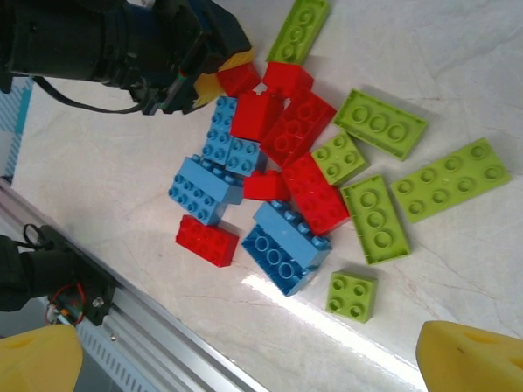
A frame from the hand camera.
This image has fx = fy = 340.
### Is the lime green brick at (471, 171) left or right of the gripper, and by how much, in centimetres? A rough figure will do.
Right 15 cm

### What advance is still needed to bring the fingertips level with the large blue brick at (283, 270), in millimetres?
Approximately 170 mm

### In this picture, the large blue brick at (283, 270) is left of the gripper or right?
Right

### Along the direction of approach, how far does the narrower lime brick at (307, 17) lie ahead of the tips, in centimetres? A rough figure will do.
Approximately 28 cm

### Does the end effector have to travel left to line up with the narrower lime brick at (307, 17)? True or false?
False

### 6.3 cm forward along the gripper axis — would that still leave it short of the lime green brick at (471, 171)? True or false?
True

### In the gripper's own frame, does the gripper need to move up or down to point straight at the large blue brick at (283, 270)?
Down

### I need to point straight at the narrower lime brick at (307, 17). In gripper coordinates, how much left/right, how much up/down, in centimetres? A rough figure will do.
Right 6 cm and up 9 cm

